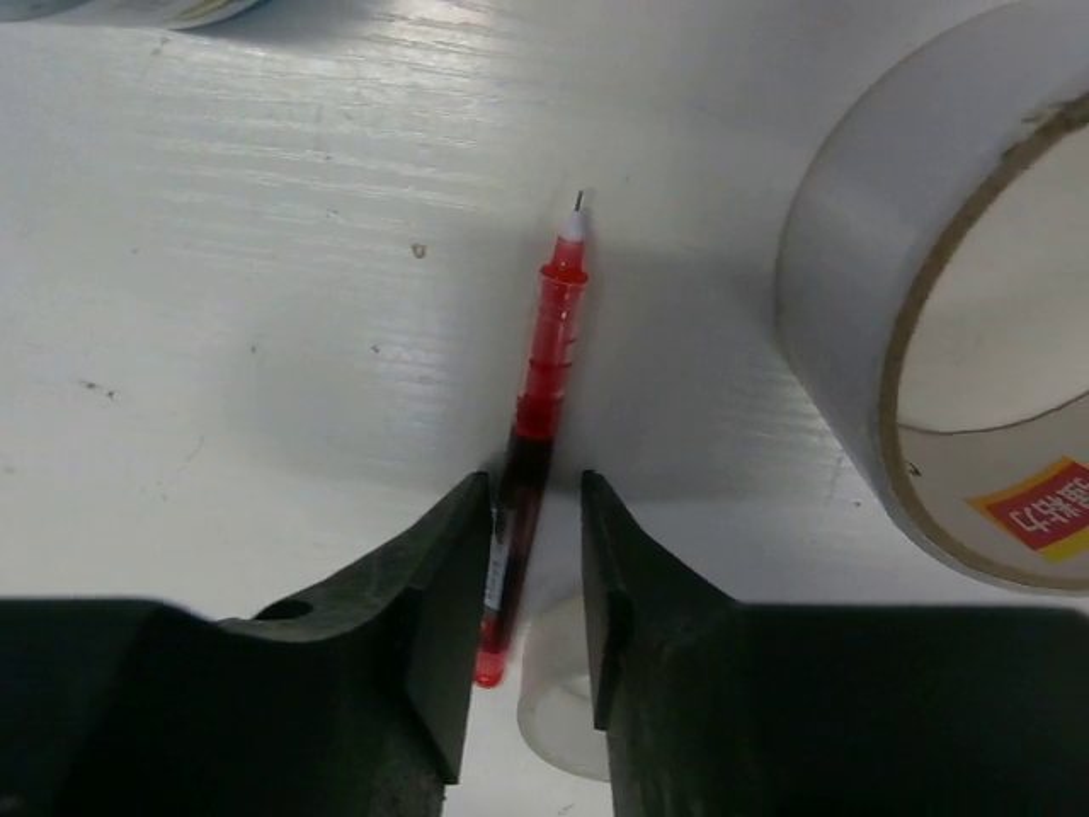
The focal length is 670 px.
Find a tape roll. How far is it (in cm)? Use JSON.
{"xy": [878, 344], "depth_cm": 8.7}
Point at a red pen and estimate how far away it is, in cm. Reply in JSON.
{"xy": [523, 480], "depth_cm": 14.4}
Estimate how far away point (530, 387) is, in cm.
13.2
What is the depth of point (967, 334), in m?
0.128
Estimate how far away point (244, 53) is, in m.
0.108
